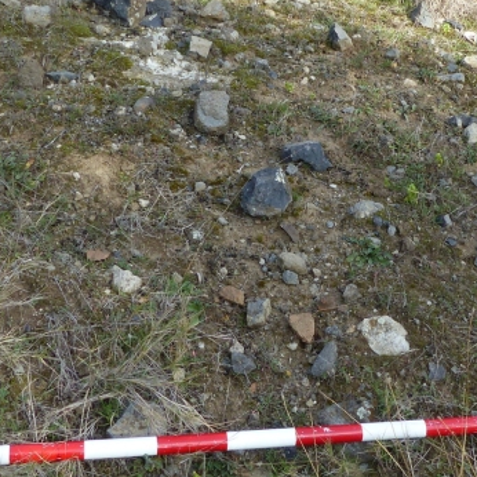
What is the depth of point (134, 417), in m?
2.066
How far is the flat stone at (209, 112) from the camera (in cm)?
303.7
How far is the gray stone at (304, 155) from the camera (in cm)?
294.9
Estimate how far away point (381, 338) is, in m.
2.404
